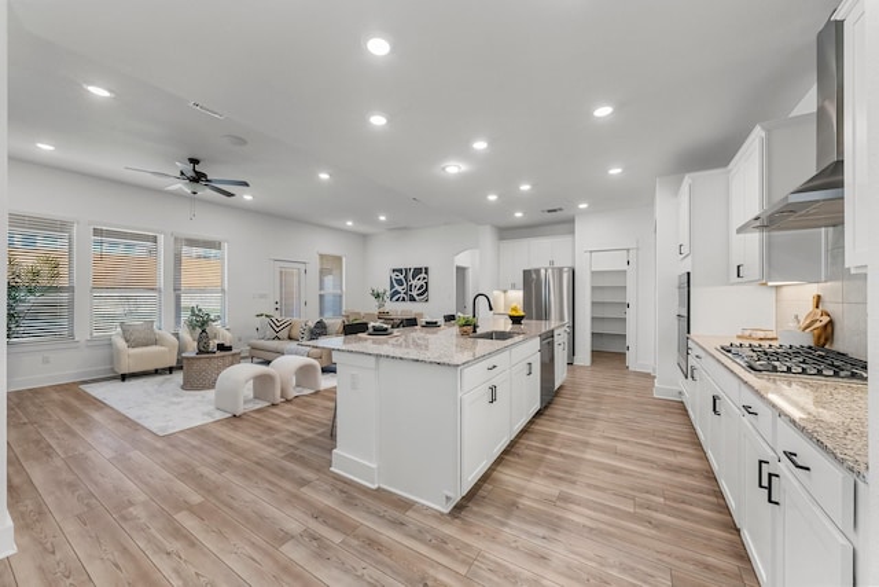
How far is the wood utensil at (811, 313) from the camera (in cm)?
223.4
